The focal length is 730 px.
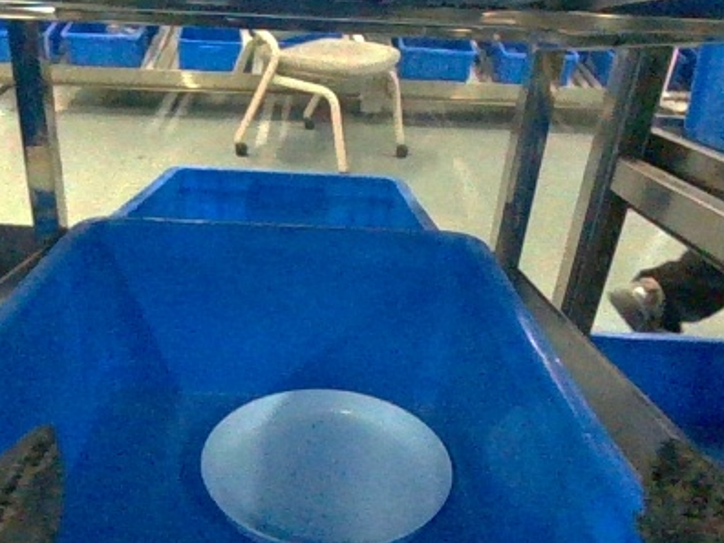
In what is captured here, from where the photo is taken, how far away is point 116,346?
0.610m

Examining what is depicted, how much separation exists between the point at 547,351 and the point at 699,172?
1.792ft

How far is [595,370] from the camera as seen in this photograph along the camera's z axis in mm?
777

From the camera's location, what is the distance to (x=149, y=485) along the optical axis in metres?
0.531

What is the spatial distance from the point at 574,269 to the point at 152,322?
0.606m

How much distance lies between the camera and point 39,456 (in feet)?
0.280

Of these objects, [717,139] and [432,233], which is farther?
[717,139]

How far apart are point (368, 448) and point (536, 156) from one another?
606 millimetres

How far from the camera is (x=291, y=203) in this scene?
1.073m

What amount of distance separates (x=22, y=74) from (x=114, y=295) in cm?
47.4

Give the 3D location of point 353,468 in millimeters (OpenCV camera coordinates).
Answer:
(-8, 153, 565)

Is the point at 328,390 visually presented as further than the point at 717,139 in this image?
No

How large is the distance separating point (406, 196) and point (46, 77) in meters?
0.499

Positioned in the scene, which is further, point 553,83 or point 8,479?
point 553,83

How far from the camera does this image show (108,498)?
0.512m

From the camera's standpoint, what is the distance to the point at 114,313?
60.0cm

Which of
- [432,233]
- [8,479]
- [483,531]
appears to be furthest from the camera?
[432,233]

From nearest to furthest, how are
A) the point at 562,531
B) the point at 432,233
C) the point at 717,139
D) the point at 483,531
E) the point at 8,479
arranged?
the point at 8,479
the point at 562,531
the point at 483,531
the point at 432,233
the point at 717,139

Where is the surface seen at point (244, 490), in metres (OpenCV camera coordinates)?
(-0.087, 0.162, 0.530)

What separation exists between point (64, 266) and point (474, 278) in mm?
307

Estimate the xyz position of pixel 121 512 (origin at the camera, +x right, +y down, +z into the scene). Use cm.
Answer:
(-17.0, 17.1, 50.0)

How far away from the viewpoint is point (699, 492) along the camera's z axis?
0.091 meters

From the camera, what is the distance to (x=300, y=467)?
1.847 feet
